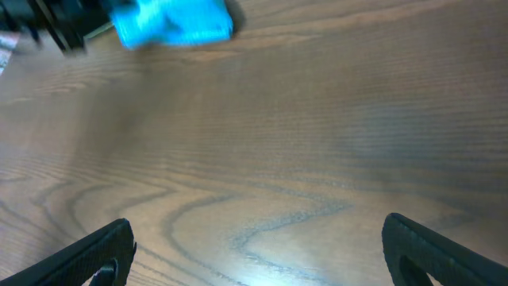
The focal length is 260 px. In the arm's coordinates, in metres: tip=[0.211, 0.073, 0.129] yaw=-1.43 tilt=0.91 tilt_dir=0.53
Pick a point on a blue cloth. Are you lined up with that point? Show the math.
Blue cloth: at (170, 22)
Spot straight below the gripper: (328, 243)
Offset right in the picture: about -0.152 m
Offset up in the picture: about 0.254 m
Picture right, in the arm's axes = (cos(yaw), sin(yaw)) = (cos(-1.43), sin(-1.43)) = (0.140, -0.990)
Picture up, in the arm's axes = (-sin(yaw), cos(yaw)) = (0.990, 0.140)
Move = offset right * picture right + offset up * picture up = -0.152 * (0.140, -0.990) + 0.254 * (0.990, 0.140) = (0.230, 0.186) m
Goal = tip + move = (0.211, 0.073) + (0.230, 0.186) = (0.441, 0.259) m
Distance to move = sqrt(0.230^2 + 0.186^2) = 0.296 m
Lined up (within 0.02 m)? 0.296 >= 0.02, so no
